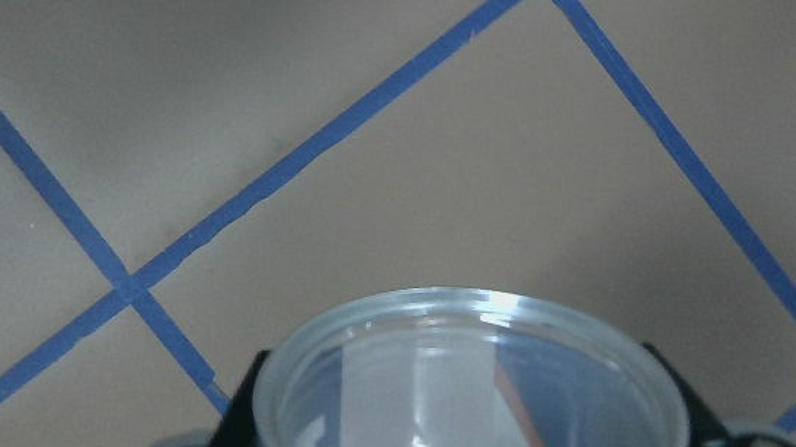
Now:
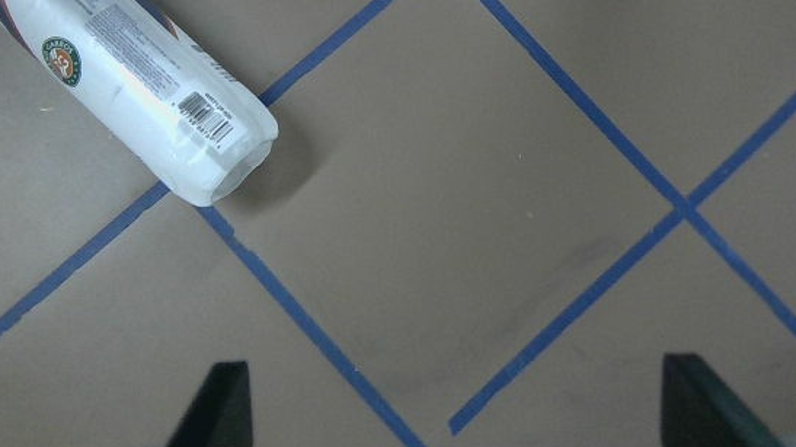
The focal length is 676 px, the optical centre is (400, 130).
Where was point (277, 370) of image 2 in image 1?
out of view
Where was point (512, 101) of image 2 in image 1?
[627, 201]
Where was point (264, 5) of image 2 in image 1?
[274, 37]
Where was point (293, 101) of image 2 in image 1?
[311, 184]
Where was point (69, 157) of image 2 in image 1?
out of view
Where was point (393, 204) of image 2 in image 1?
hidden
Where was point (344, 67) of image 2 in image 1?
[388, 139]
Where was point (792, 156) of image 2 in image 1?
out of view
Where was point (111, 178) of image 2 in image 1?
[38, 285]
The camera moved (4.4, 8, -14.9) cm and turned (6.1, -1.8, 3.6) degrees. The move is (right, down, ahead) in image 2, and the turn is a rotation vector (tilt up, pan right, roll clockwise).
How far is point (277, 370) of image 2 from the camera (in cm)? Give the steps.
Match in image 1: out of view, so can't triangulate
Depth by eye ≈ 43.8 cm
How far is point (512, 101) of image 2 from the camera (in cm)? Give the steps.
Match in image 1: (627, 201)
Lens distortion: small
Without the rotation = (627, 201) rotated by (-6.1, 1.8, -3.6) degrees = (661, 260)
Parallax in y = 260 - 101 = 159 px
Pixels from centre = 260 - 130 = 130 px
Depth = (focal length · move down - pixels from centre · move ahead) / parallax = (676 · 8 - 130 · (-14.9)) / 159 = (5408 - (-1937)) / 159 = 7345 / 159 = 46.2 cm
